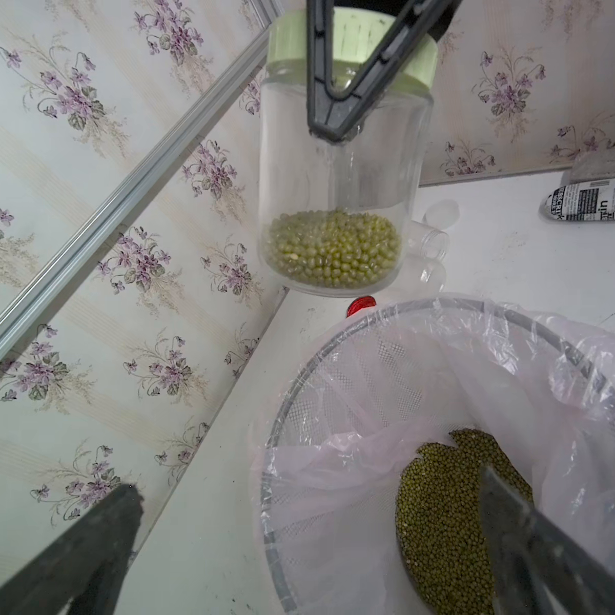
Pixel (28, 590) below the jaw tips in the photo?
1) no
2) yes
2
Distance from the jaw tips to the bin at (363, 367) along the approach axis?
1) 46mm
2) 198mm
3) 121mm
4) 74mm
2
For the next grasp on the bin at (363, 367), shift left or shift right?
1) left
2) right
2
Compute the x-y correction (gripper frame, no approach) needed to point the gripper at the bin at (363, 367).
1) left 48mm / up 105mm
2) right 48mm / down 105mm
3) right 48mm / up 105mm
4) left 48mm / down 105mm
2
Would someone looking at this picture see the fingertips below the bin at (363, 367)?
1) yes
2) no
1
